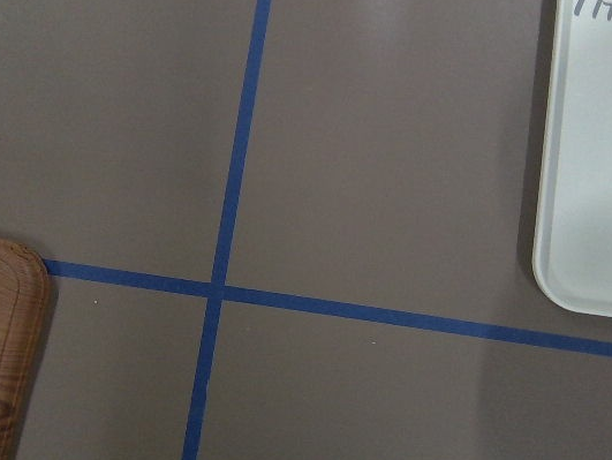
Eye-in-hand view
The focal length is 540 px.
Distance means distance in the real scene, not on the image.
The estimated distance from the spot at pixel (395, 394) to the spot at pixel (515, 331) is 9.5 centimetres.
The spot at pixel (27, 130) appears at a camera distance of 38.0 centimetres.
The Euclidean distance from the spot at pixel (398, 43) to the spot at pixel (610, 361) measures 27.4 centimetres.
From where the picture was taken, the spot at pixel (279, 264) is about 37.3 centimetres away.
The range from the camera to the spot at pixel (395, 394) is 36.4 centimetres.
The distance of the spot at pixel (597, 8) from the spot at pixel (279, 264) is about 30.7 centimetres.
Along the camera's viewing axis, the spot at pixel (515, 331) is 37.1 centimetres out.
